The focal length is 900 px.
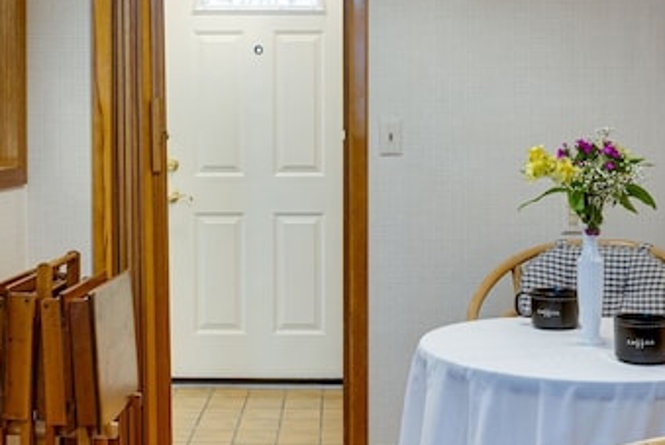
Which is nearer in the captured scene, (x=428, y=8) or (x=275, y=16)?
(x=428, y=8)

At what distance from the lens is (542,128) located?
9.36 ft

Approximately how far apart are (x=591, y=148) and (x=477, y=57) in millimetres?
1028

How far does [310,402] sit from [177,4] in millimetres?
1850

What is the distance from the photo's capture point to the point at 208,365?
13.9ft

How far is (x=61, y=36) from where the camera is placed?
2898 mm

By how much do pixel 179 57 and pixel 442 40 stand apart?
162 centimetres

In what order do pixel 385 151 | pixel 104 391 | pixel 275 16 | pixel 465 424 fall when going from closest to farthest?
1. pixel 465 424
2. pixel 104 391
3. pixel 385 151
4. pixel 275 16

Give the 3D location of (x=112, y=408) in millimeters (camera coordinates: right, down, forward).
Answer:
(-583, 496, 2493)

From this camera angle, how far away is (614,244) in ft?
8.83

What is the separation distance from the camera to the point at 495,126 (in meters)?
2.85

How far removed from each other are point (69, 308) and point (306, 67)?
6.51ft

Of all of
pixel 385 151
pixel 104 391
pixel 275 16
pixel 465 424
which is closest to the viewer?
pixel 465 424

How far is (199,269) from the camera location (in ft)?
13.8

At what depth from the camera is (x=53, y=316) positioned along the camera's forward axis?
2385mm

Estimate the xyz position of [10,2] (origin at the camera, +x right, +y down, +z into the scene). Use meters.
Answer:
(-0.97, -0.67, 2.81)

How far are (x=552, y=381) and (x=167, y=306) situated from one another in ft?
5.81

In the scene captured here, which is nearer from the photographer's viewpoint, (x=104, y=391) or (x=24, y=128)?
(x=104, y=391)

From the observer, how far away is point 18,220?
2887mm

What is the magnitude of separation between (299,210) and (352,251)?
122 cm

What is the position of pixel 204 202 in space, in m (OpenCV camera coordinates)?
(-0.57, -0.09, 4.15)

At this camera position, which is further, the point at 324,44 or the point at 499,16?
the point at 324,44

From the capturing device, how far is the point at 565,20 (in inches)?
111
